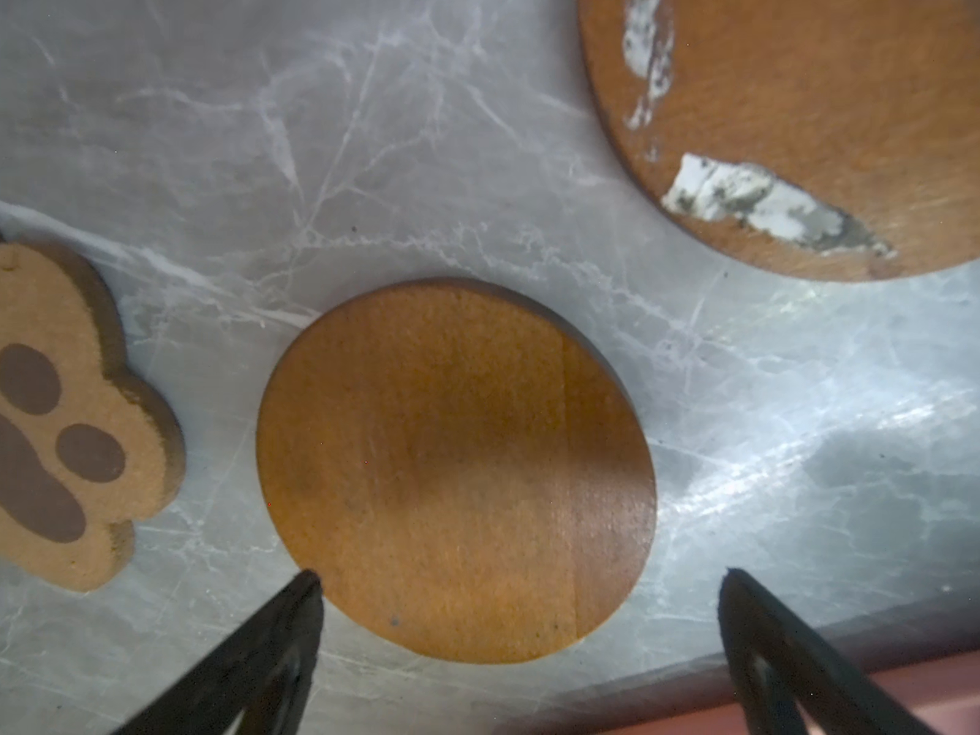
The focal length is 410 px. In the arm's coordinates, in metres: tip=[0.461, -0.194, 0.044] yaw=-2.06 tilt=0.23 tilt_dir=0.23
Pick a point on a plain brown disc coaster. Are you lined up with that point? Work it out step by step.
Plain brown disc coaster: pixel (451, 470)
Spot straight below the gripper: (526, 550)
Offset right in the image: about -0.019 m
Offset up in the image: about 0.021 m
Image right, in the arm's axes = (cos(yaw), sin(yaw)) = (cos(-2.06), sin(-2.06)) = (-0.470, -0.883)
Image up, in the arm's axes = (-sin(yaw), cos(yaw)) = (0.883, -0.470)
Move = offset right * image right + offset up * image up = -0.019 * (-0.470, -0.883) + 0.021 * (0.883, -0.470) = (0.027, 0.007) m
Goal = tip + move = (0.461, -0.194) + (0.027, 0.007) = (0.488, -0.187) m
Length of the move = sqrt(0.027^2 + 0.007^2) = 0.028 m
Lined up (within 0.02 m)? 0.028 >= 0.02, so no
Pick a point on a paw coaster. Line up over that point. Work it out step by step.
Paw coaster: pixel (32, 408)
Spot straight below the gripper: (526, 550)
Offset right in the image: about -0.155 m
Offset up in the image: about 0.026 m
Image right, in the arm's axes = (cos(yaw), sin(yaw)) = (cos(-2.06), sin(-2.06)) = (-0.470, -0.883)
Image up, in the arm's axes = (-sin(yaw), cos(yaw)) = (0.883, -0.470)
Move = offset right * image right + offset up * image up = -0.155 * (-0.470, -0.883) + 0.026 * (0.883, -0.470) = (0.096, 0.125) m
Goal = tip + move = (0.461, -0.194) + (0.096, 0.125) = (0.557, -0.069) m
Length of the move = sqrt(0.096^2 + 0.125^2) = 0.158 m
Lined up before moving (within 0.02 m)? 0.158 >= 0.02, so no
